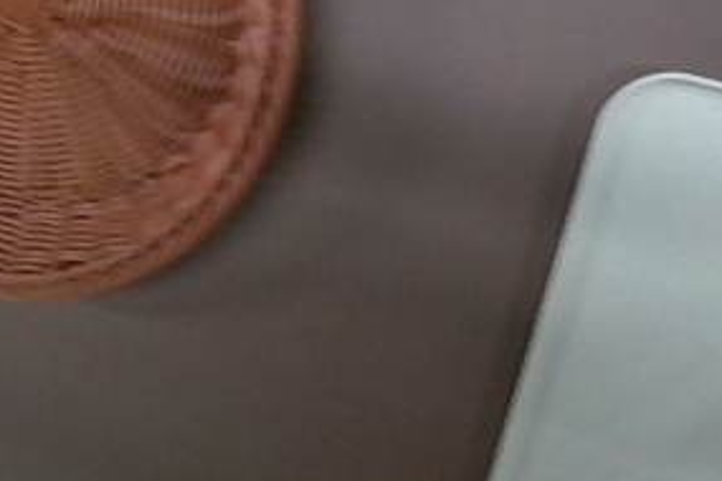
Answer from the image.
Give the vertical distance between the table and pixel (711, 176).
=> Its height is 0 millimeters.
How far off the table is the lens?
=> It's 482 millimeters up.
